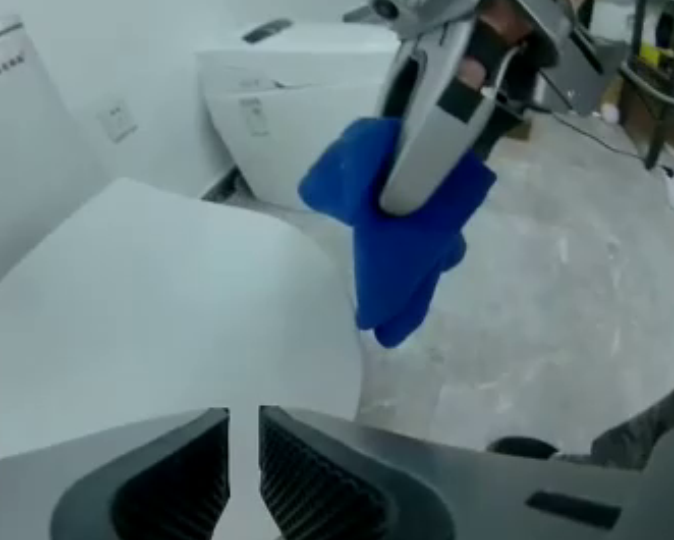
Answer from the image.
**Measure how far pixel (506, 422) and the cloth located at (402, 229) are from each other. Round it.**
About 0.60 meters

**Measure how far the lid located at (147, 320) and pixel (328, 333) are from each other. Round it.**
About 0.17 meters

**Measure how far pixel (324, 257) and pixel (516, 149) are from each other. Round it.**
About 1.25 meters

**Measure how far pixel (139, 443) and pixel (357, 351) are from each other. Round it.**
About 0.20 meters

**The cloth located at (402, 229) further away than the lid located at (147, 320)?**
No

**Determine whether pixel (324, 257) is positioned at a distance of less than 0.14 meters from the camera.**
No

